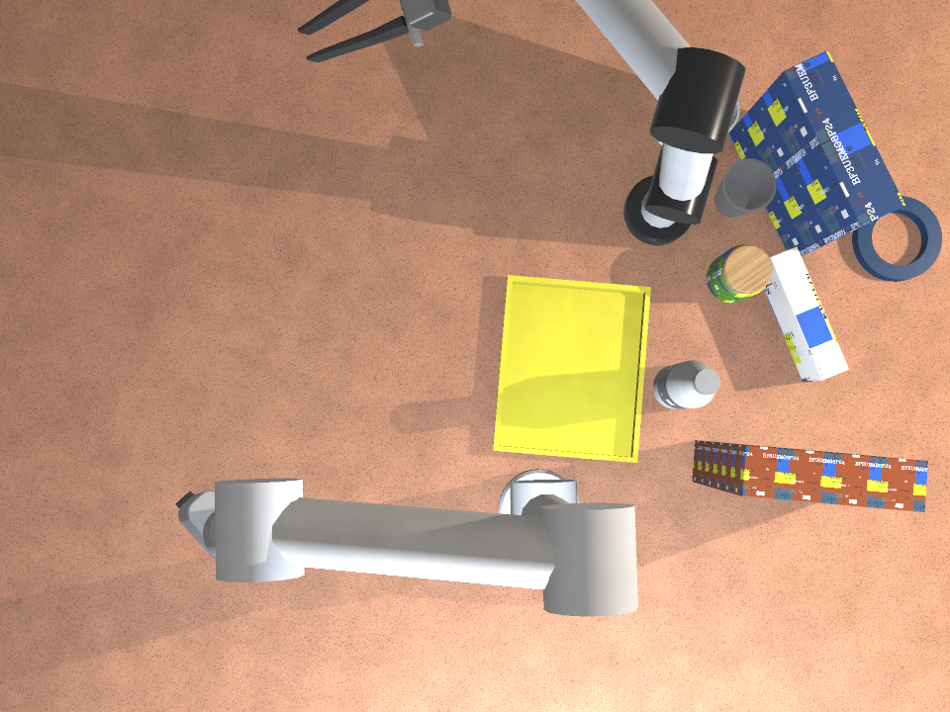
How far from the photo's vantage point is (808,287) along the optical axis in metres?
1.530

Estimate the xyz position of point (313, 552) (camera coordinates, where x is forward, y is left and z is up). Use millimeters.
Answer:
(1065, 146, -177)

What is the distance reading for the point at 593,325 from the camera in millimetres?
1614

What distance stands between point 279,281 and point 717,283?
59.0 centimetres

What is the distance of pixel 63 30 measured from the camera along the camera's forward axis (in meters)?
1.641

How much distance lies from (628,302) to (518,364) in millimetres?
174

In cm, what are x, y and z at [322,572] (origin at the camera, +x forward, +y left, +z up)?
(160.0, 20.7, -29.2)

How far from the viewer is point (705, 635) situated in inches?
62.79

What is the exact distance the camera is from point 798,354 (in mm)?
1583

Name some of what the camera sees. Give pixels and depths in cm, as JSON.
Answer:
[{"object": "jar", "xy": [739, 273], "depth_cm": 151.2}, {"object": "tray", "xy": [572, 369], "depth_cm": 161.1}]

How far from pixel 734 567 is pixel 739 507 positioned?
0.080 metres

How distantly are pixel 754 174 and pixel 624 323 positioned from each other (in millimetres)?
261

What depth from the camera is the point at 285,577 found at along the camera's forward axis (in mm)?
1076

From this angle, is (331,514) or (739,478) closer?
(331,514)

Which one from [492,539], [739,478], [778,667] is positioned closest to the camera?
[492,539]

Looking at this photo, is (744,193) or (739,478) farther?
(744,193)

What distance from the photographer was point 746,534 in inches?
63.07

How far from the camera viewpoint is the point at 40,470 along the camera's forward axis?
5.277 ft
